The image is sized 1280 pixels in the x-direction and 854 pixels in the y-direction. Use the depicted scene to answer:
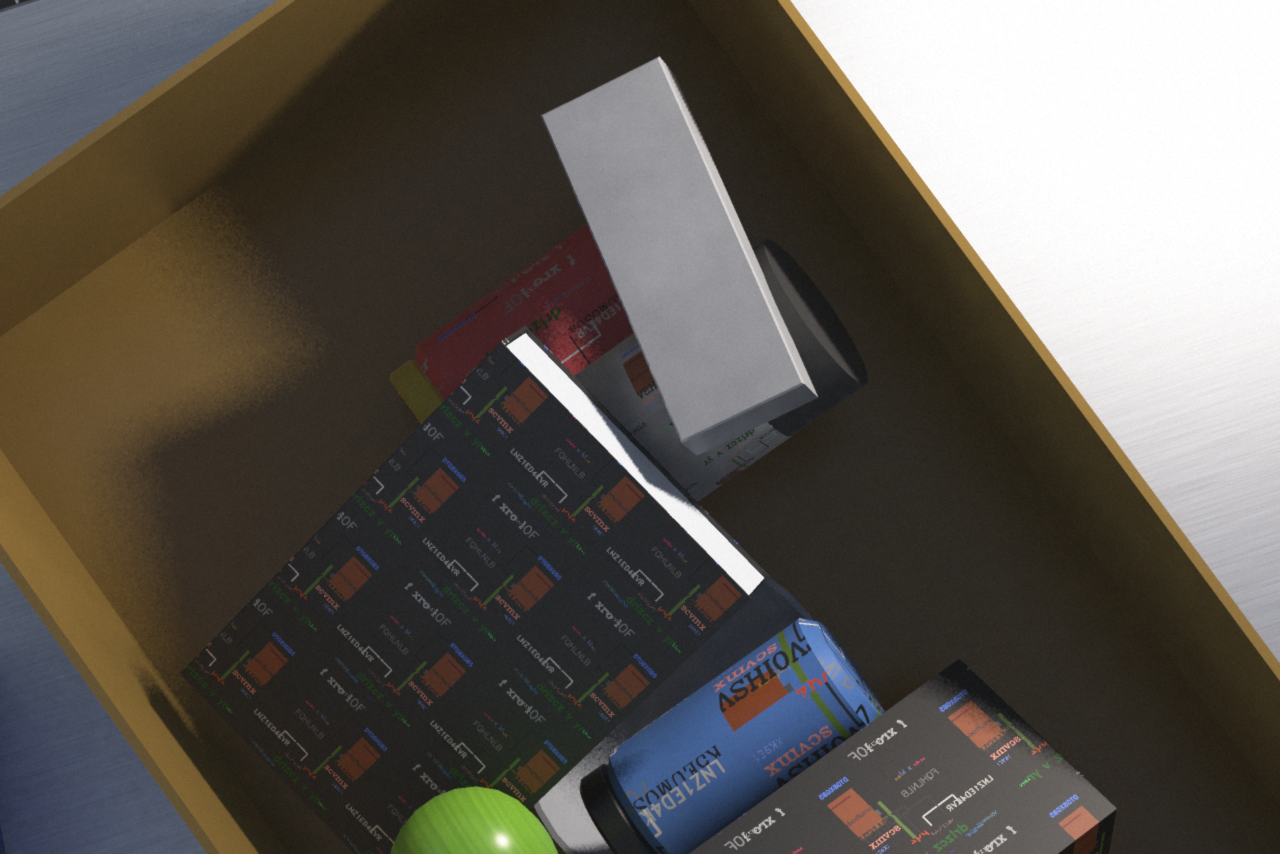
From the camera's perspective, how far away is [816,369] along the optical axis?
1.441 metres

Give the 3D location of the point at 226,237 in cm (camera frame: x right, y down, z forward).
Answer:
(-19.7, -9.0, 162.8)

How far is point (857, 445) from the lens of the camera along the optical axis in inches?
63.80

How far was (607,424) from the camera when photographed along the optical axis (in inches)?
56.54

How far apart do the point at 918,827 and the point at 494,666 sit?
19.2cm

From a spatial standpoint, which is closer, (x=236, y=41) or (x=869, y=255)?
(x=236, y=41)

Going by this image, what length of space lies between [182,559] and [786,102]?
1.172 ft

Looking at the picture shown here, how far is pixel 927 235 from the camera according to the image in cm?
146.2

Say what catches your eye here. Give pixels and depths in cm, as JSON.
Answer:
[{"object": "block", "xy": [678, 257], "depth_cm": 142.6}]

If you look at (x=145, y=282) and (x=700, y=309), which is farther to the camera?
(x=145, y=282)

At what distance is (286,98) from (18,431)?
20.9cm

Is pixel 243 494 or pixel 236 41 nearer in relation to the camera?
pixel 236 41

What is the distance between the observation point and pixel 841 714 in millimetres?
1474

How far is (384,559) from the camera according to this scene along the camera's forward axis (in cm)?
145.0

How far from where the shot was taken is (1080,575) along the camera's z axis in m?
1.615

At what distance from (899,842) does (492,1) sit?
0.465m

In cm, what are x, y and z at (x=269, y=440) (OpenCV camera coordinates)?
(-17.6, 0.6, 162.0)

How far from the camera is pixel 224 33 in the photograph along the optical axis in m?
1.640
